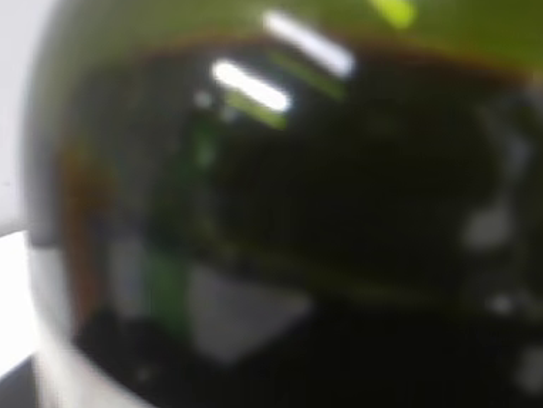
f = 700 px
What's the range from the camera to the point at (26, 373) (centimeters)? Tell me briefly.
The camera is separated from the point at (26, 373) by 9 cm.
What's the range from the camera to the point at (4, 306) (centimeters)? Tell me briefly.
The camera is separated from the point at (4, 306) by 22 cm.
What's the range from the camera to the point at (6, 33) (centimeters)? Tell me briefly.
The camera is separated from the point at (6, 33) by 26 cm.
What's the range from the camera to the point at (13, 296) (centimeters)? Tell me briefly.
The camera is separated from the point at (13, 296) by 22 cm.
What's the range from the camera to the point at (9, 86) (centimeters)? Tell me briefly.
The camera is separated from the point at (9, 86) by 27 cm.
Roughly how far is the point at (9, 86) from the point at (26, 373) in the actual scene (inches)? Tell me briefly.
Straight-line distance, the point at (9, 86) to the point at (26, 373): 8 in.
